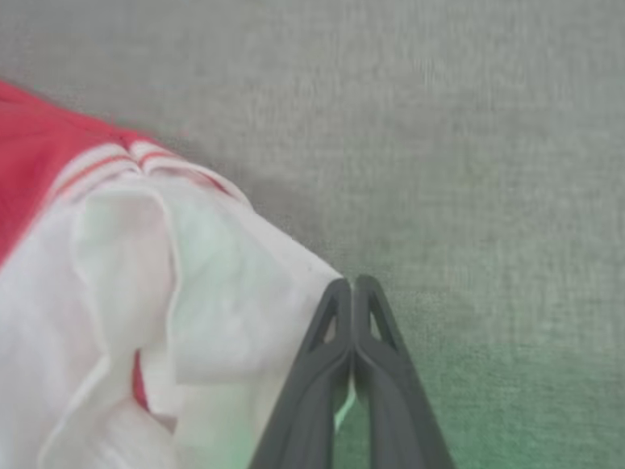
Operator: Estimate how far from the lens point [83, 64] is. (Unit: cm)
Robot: It's 17cm away.
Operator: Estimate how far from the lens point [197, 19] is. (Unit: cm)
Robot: It's 17cm away.
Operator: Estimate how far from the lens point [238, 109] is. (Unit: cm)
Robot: It's 15cm away.
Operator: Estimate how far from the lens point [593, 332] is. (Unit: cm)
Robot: It's 11cm away.
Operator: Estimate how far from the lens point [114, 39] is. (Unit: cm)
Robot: It's 18cm away.
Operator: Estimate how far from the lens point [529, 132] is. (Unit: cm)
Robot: It's 13cm away.
